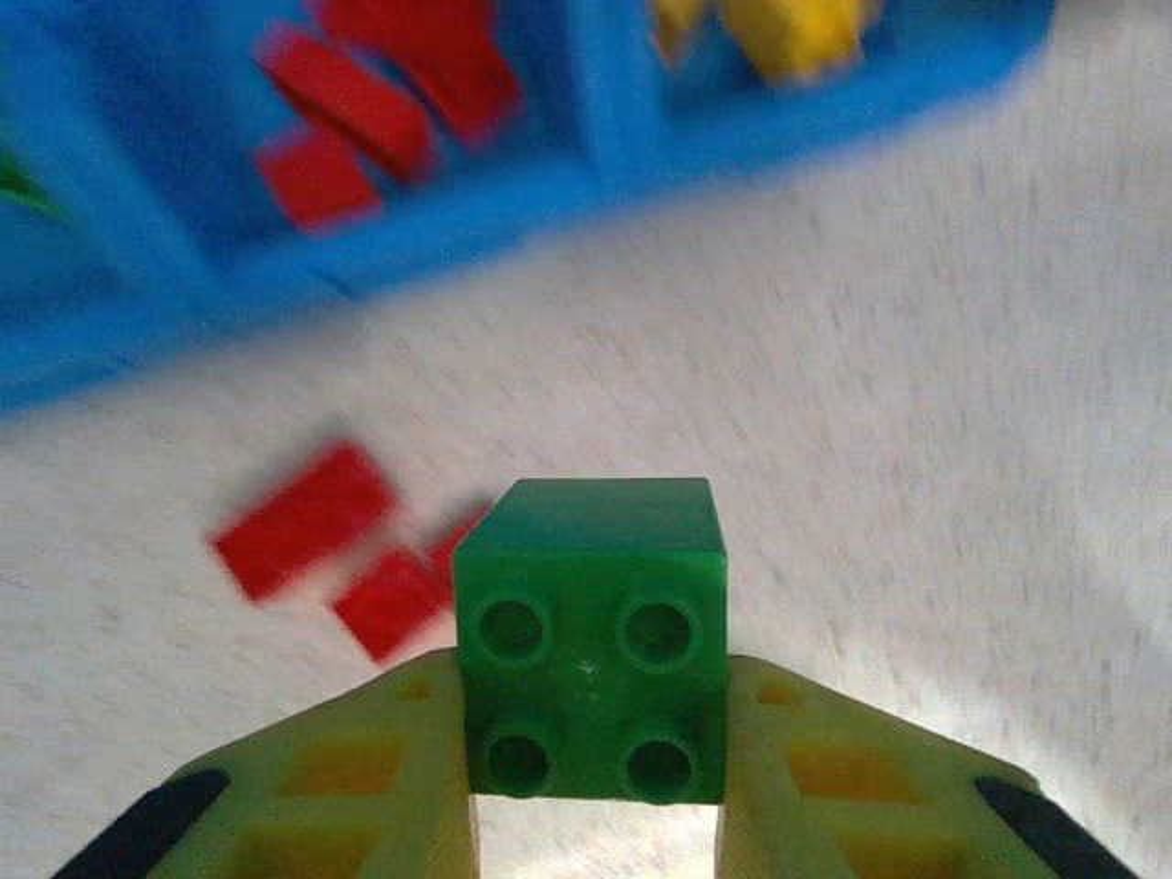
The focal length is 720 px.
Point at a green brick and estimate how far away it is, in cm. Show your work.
Position in the image: (592, 599)
Opposite edges: (458, 640), (726, 640)
Apparent span = 726 − 458 = 268 px
Physical span ≈ 3.1 cm
Depth = focal length × physical span / apparent span = 720 × 3.1 / 268 = 8.3 cm
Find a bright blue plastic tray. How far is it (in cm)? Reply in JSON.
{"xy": [140, 105], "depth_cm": 22.6}
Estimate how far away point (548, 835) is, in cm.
27.1
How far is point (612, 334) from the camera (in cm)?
29.2
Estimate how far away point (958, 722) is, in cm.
27.5
